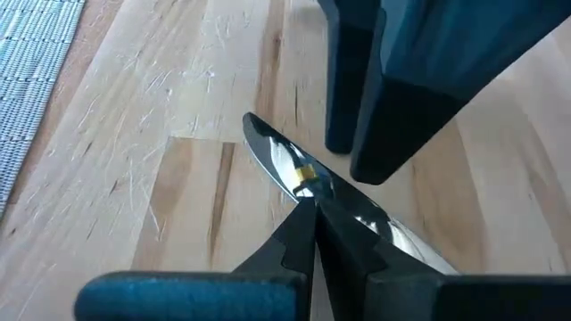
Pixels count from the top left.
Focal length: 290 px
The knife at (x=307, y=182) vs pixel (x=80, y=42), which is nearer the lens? The knife at (x=307, y=182)
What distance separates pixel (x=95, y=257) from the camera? About 0.095 metres
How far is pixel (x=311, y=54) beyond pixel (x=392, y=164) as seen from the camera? About 0.055 metres
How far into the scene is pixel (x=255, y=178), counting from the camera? About 0.115 metres
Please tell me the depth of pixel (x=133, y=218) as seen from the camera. About 0.102 metres
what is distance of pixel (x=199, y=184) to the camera About 0.111 metres
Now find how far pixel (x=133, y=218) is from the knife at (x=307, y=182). About 0.064 metres
